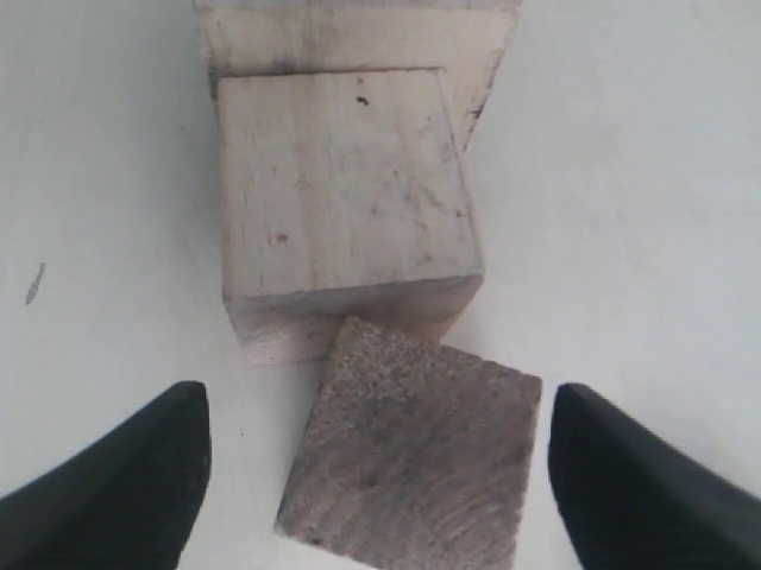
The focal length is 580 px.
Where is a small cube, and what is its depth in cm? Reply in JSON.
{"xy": [410, 457], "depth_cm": 12.1}
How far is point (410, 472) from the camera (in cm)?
12.0
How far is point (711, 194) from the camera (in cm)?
22.0
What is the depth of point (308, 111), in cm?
13.9
